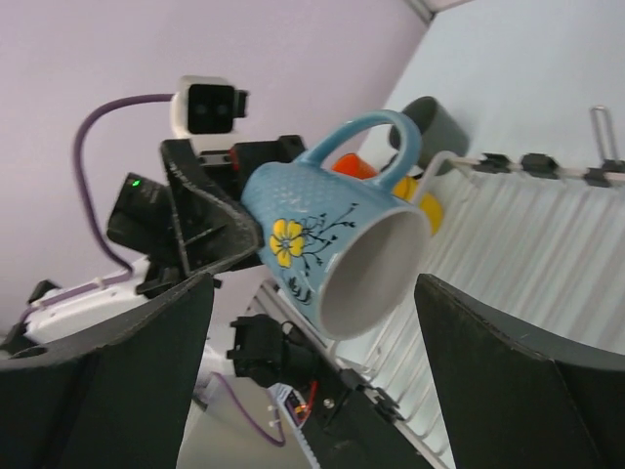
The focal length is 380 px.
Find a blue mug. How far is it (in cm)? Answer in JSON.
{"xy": [344, 248], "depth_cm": 17.0}
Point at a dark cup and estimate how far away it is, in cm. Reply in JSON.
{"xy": [441, 132], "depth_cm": 52.7}
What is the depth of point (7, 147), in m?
0.623
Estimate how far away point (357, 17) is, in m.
0.814
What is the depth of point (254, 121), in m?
0.782
